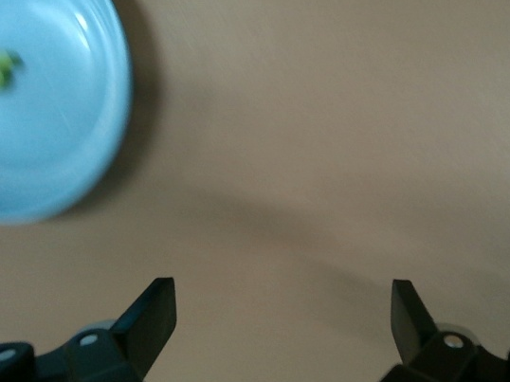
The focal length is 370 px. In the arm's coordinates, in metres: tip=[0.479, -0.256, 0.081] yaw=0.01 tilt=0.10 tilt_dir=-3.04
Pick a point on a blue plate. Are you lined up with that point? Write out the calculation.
Blue plate: at (66, 100)
Going straight down, the gripper lands at: (304, 239)
Offset right in the image ≈ -0.162 m
Offset up in the image ≈ 0.099 m
Image right, in the arm's axes = (cos(yaw), sin(yaw)) = (cos(0.01), sin(0.01)) = (1.000, 0.010)
Image up, in the arm's axes = (-sin(yaw), cos(yaw)) = (-0.010, 1.000)
Move = offset right × image right + offset up × image up = -0.162 × (1.000, 0.010) + 0.099 × (-0.010, 1.000) = (-0.163, 0.097) m
Goal = tip + move = (0.479, -0.256) + (-0.163, 0.097) = (0.316, -0.159) m
Length of the move = √((-0.163)² + 0.097²) = 0.190 m
Lined up (within 0.02 m)? 0.190 ≥ 0.02, so no
